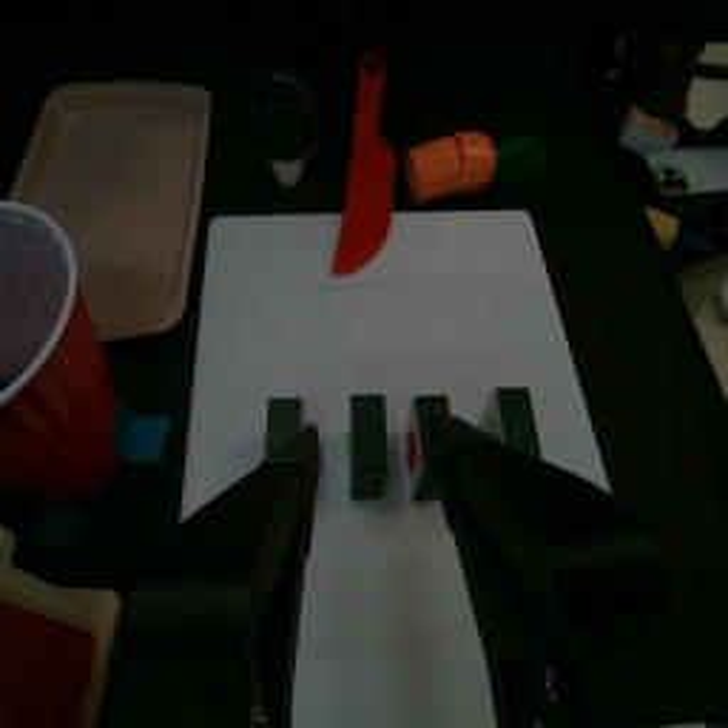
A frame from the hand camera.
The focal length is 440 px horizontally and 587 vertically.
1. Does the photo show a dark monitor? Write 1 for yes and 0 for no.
0
2. Point to a red knife. If it isn't there, say "unknown".
[365, 172]
3. Does the surface at [311, 243] sit beyond the 0.2m mark from the camera? Write 1 for yes and 0 for no.
1
4. Locate the toy carrot and estimate the distance from the camera (metres). If it isn't there, say "unknown".
[456, 163], 0.336m
